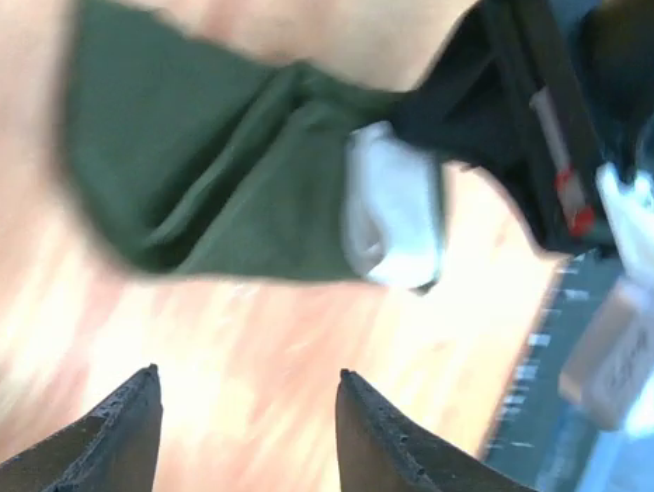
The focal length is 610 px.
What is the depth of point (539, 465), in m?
0.416
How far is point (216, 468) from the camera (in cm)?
28.8
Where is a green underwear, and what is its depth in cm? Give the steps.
Position in the image: (204, 131)
Endpoints: (64, 120), (346, 184)
Size in pixels = √((346 - 64)² + (184 - 120)²) = 289 px
Actual size ≈ 12.6 cm
Depth = focal length × actual size / size in pixels = 610 × 12.6 / 289 = 26.6 cm
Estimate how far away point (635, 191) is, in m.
0.173
